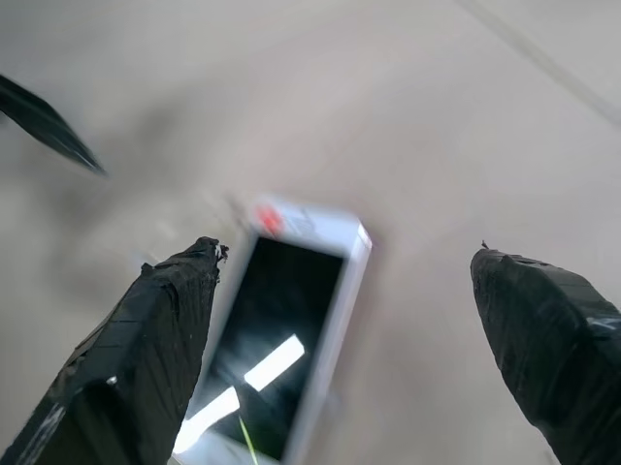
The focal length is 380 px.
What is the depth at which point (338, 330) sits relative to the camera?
15.1cm

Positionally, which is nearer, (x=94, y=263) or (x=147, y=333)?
(x=147, y=333)

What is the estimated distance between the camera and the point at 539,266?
0.257 ft

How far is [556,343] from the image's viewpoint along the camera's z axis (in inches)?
2.61

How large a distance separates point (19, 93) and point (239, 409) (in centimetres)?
16.4

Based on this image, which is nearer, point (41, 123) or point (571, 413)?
point (571, 413)

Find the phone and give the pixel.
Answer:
(282, 339)

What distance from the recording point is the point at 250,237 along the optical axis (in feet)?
0.56

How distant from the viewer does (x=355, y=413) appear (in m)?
0.14

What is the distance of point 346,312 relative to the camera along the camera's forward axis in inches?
5.95

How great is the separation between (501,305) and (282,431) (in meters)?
0.10

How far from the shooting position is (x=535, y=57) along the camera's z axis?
0.537ft

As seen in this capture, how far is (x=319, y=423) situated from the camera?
142 millimetres

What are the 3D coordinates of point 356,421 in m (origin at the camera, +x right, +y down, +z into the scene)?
(0.018, 0.068, 0.137)

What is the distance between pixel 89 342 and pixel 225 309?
0.343 feet

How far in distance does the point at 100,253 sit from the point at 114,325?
14.7cm

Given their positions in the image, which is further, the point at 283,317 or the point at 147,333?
the point at 283,317

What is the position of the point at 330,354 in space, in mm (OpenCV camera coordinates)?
(10, 47, 149)
